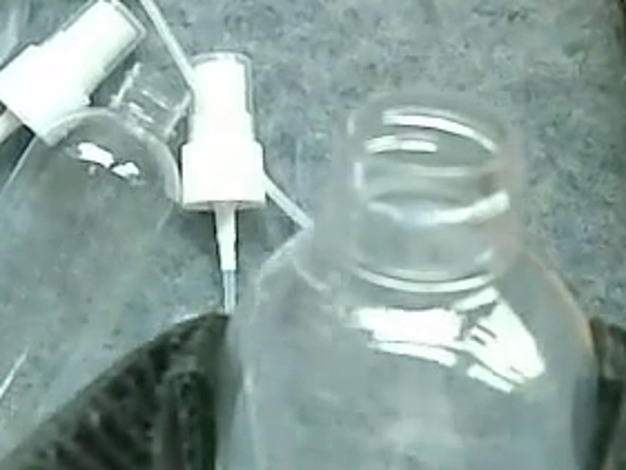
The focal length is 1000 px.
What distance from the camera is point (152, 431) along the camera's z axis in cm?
10.8

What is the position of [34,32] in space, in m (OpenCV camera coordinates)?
(-0.079, -0.058, 0.287)

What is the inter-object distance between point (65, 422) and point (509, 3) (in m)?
0.223

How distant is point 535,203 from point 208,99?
0.324 feet

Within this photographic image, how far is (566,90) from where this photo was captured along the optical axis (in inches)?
11.48

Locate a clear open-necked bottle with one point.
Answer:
(404, 275)

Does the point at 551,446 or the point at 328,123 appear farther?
the point at 328,123

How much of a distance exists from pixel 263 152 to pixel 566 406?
18.3cm

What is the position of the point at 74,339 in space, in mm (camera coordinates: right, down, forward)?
(-66, 29, 283)

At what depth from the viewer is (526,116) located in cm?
29.1

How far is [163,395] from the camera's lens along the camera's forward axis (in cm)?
11.2

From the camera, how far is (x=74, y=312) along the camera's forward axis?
0.283 m

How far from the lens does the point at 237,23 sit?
28.9cm

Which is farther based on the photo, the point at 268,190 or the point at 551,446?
the point at 268,190

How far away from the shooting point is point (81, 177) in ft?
0.937

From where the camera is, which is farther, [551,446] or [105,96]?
[105,96]

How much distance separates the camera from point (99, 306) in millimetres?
284

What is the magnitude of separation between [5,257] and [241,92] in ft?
0.261
